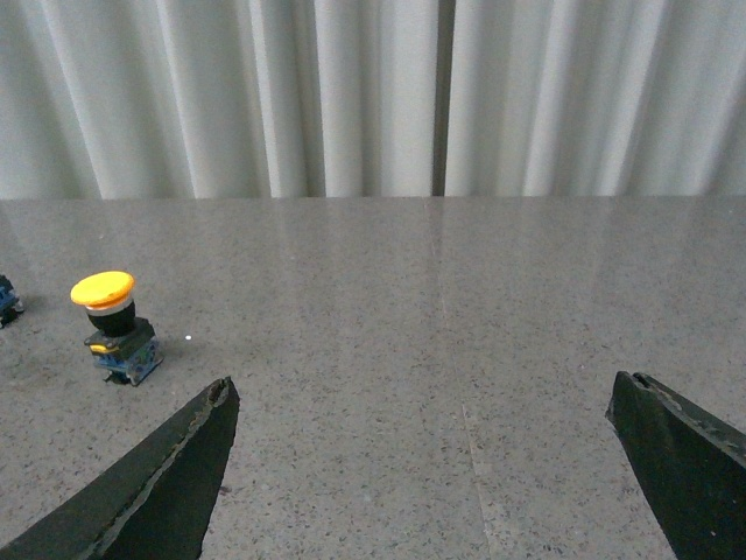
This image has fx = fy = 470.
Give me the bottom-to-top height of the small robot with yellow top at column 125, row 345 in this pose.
It's 7.4 centimeters tall.

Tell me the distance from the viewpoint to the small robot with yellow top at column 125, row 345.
Looks like 32.0 centimeters.

